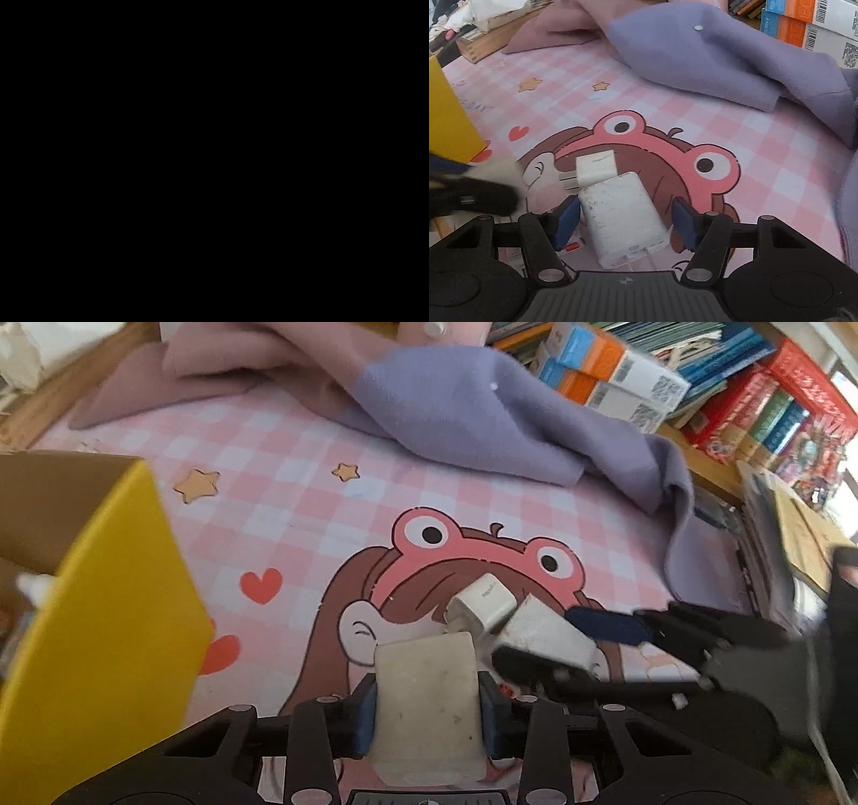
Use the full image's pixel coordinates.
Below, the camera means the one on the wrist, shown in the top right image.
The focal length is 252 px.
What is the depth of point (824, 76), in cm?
17.1
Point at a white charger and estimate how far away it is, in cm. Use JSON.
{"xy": [623, 217], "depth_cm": 14.5}
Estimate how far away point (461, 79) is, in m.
0.411
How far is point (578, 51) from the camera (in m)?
0.376
